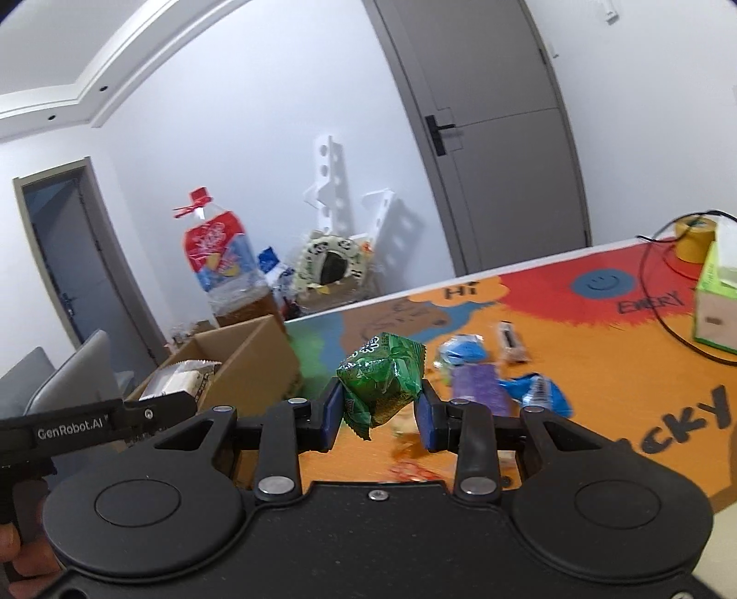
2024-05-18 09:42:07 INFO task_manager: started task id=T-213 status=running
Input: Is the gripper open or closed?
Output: Closed on a green packet
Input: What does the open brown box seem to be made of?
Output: Cardboard
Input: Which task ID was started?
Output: The task ID is T-213.
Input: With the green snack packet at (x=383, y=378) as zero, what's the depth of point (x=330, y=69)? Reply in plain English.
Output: That's about 4.9 feet.
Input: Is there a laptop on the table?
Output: No, there isn't.
